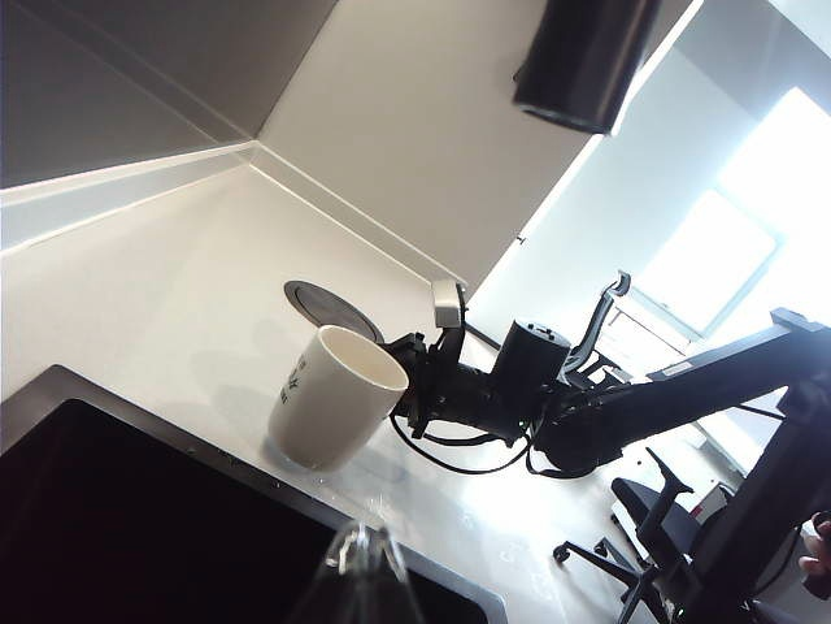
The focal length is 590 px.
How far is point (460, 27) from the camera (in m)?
1.230
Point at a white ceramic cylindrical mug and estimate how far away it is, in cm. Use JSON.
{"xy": [344, 386], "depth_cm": 45.1}
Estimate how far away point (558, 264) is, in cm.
376.1
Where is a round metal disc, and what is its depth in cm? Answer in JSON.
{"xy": [321, 306], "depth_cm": 84.8}
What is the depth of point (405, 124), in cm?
129.3
